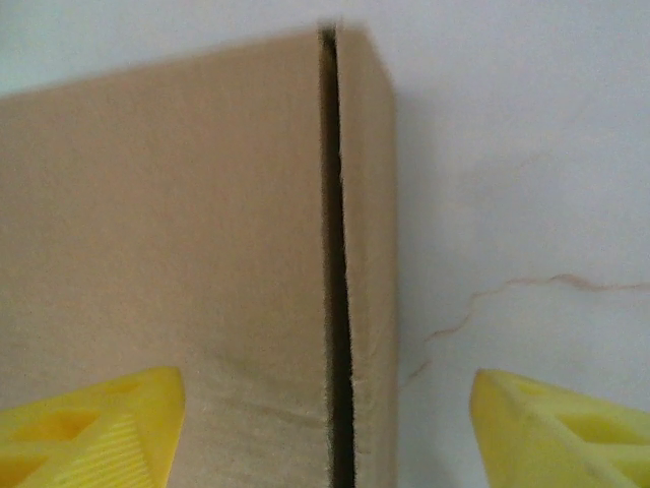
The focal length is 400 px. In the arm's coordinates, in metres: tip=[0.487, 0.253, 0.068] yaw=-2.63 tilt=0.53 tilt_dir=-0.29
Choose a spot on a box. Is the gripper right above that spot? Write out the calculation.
Box: pixel (174, 255)
Where the gripper would land: (328, 386)
Error right in the picture ≈ -0.041 m
Error up in the picture ≈ 0.029 m
Picture right, in the arm's axes = (cos(yaw), sin(yaw)) = (cos(-2.63), sin(-2.63)) = (-0.872, -0.490)
Picture up, in the arm's axes = (-sin(yaw), cos(yaw)) = (0.490, -0.872)
Move = error right * picture right + error up * picture up = -0.041 * (-0.872, -0.490) + 0.029 * (0.490, -0.872) = (0.050, -0.005) m
Goal = tip + move = (0.487, 0.253) + (0.050, -0.005) = (0.537, 0.248) m
Length of the move = sqrt(0.050^2 + (-0.005)^2) = 0.050 m
Lined up (within 0.02 m)? 0.050 >= 0.02, so no
